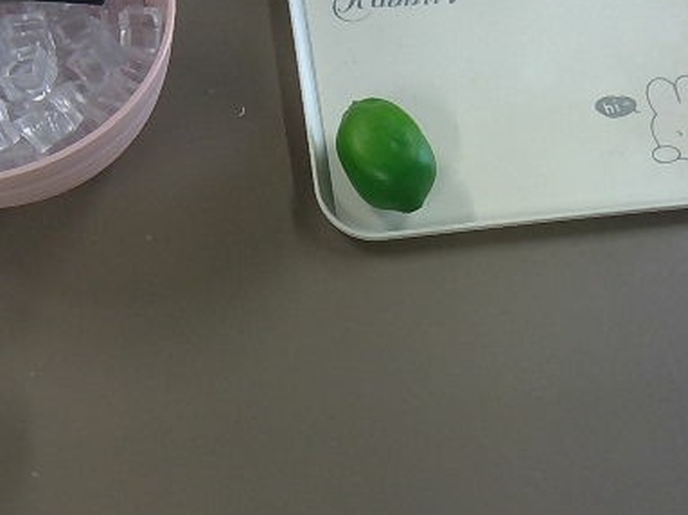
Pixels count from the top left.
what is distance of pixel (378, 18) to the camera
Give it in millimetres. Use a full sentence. Seen from the camera, pixel (378, 18) lies at a depth of 541 mm.
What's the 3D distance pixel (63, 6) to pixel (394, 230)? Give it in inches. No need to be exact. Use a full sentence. Pixel (394, 230) lies at a distance from pixel (63, 6) of about 9 in.
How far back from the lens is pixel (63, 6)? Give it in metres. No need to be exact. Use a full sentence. Relative to the camera, pixel (63, 6) sits at a depth of 0.45 m.
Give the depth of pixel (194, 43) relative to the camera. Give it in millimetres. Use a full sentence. Pixel (194, 43) is at a depth of 525 mm.
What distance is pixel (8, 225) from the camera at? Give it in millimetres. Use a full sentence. Pixel (8, 225) sits 473 mm from the camera.
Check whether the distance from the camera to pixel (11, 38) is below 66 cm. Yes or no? Yes
